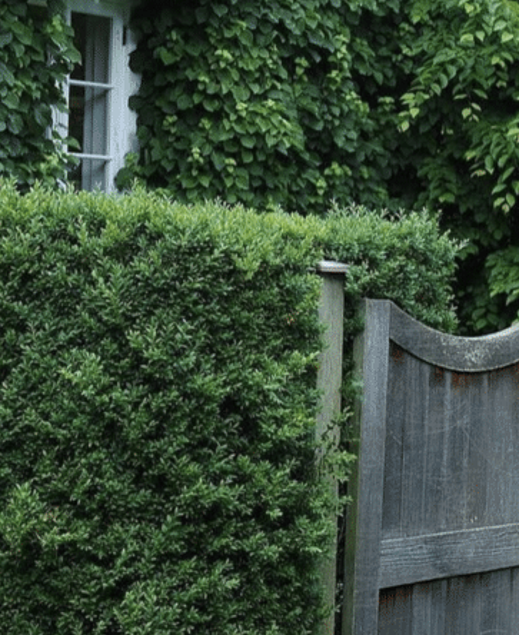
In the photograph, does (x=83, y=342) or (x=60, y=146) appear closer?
(x=83, y=342)

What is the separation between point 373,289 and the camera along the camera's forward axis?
19.2 ft

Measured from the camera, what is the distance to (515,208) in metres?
10.7

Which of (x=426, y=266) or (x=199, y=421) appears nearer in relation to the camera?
(x=199, y=421)

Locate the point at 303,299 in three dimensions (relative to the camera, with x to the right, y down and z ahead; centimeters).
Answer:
(14, -6, 513)

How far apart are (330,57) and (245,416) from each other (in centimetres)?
556

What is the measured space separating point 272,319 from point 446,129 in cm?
576

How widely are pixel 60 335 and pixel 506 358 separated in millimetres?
2192

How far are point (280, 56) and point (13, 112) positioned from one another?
2.20 metres

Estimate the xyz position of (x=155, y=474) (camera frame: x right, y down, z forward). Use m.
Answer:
(-0.32, 0.48, 4.92)

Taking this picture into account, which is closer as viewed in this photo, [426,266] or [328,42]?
[426,266]

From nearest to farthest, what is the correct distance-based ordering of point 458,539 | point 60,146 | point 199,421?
1. point 199,421
2. point 458,539
3. point 60,146

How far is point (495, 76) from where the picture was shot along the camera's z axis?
10.3m

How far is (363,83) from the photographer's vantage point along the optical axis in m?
10.7

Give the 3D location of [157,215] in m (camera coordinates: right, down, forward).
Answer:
(-0.32, -0.32, 5.02)

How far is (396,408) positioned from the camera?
18.9 ft

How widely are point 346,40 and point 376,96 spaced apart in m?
0.66

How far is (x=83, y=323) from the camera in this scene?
4982mm

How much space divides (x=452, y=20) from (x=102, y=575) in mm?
6592

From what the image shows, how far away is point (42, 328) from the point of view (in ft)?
16.5

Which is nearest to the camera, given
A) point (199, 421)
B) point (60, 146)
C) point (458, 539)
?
point (199, 421)

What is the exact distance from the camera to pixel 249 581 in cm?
502

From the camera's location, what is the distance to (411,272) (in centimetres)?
607
